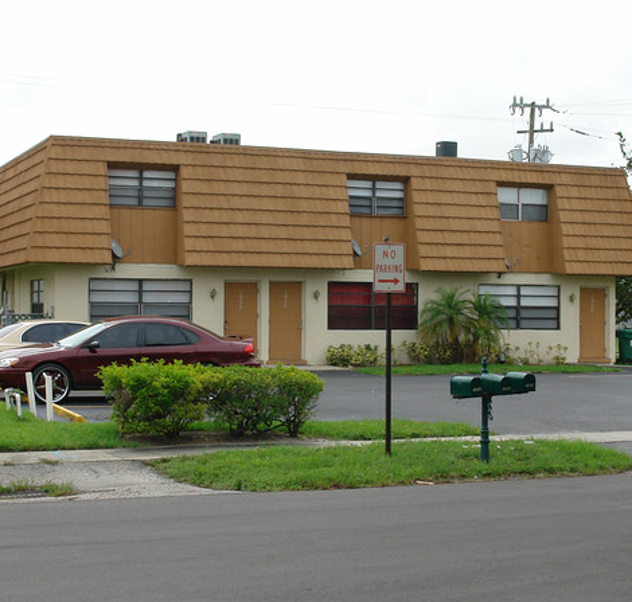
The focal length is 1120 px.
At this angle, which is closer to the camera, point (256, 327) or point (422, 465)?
point (422, 465)

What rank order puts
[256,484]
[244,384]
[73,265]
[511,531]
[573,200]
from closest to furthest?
[511,531]
[256,484]
[244,384]
[73,265]
[573,200]

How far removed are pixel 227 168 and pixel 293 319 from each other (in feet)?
15.2

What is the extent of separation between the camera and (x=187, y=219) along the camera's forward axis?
29997 mm

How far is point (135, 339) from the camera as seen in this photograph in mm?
21244

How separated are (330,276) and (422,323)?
128 inches

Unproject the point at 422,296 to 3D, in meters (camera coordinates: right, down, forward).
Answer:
(3.20, -0.14, 33.43)

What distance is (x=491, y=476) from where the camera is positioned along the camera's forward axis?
13.5m

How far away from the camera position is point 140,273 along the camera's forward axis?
3024 centimetres

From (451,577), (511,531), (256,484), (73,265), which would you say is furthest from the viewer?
(73,265)

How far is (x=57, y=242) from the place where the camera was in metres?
28.6

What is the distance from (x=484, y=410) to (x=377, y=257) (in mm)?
2273

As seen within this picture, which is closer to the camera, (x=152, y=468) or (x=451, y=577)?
(x=451, y=577)

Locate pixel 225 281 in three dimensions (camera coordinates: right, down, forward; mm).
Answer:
(-2517, -544, 31028)

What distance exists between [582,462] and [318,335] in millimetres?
17995

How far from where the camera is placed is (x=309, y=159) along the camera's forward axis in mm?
31882

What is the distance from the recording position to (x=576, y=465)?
14136 mm

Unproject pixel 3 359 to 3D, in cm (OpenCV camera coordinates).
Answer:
(-587, 110, 2106)

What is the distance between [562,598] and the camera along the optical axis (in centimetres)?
725

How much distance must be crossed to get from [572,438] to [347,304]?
1549 cm

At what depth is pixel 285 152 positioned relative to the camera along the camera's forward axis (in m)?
31.7

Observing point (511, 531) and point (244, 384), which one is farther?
point (244, 384)

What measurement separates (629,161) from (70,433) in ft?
99.7
